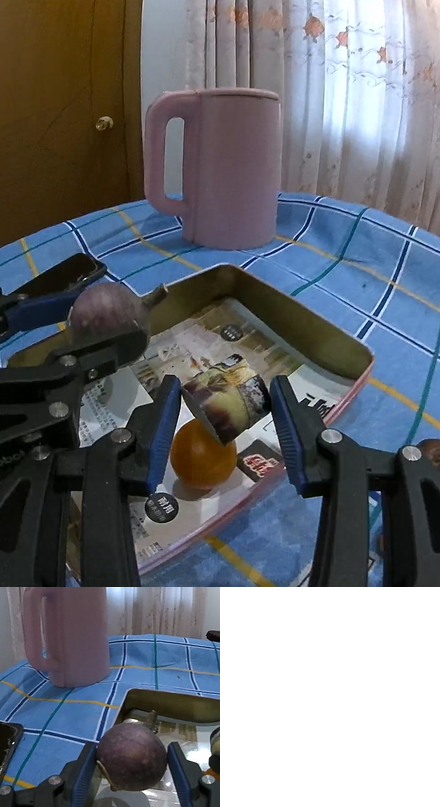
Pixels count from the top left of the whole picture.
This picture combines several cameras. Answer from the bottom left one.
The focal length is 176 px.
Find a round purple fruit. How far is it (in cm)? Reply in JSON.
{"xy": [132, 761], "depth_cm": 9.8}
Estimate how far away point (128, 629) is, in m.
1.264
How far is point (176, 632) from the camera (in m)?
1.855
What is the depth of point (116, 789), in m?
0.105
